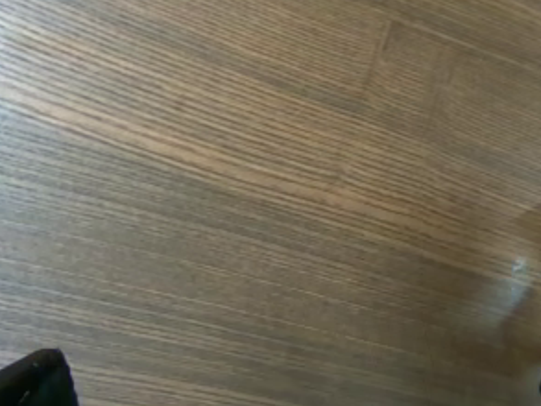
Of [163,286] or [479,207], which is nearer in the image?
[163,286]

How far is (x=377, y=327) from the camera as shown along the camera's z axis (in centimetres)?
27.7

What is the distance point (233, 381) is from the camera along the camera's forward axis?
268mm

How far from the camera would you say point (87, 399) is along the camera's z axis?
25.9cm

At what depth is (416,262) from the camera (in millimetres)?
280

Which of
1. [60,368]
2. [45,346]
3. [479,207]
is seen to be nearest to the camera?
[60,368]

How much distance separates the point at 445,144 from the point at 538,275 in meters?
0.08

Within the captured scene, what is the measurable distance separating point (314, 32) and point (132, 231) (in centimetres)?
11.8

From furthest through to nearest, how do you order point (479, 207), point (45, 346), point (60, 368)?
point (479, 207)
point (45, 346)
point (60, 368)

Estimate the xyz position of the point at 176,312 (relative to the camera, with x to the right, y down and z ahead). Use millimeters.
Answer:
(-38, 46, 264)

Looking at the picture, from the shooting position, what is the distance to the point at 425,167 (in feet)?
0.92

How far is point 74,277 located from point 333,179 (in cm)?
11.5

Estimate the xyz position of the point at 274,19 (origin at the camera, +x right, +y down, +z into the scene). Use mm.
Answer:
(2, -82, 268)

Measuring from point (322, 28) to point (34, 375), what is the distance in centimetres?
21.4

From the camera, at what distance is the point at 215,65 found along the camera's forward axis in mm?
265

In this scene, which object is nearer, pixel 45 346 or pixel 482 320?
pixel 45 346

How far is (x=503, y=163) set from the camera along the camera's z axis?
0.939ft

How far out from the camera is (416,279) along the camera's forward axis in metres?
0.28

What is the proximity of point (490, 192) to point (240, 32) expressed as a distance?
14.2 centimetres

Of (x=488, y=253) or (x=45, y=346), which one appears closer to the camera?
(x=45, y=346)

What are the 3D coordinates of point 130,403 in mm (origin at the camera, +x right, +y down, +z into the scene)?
(-56, 82, 262)

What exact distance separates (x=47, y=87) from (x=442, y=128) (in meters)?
0.17

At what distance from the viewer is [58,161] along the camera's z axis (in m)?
0.26
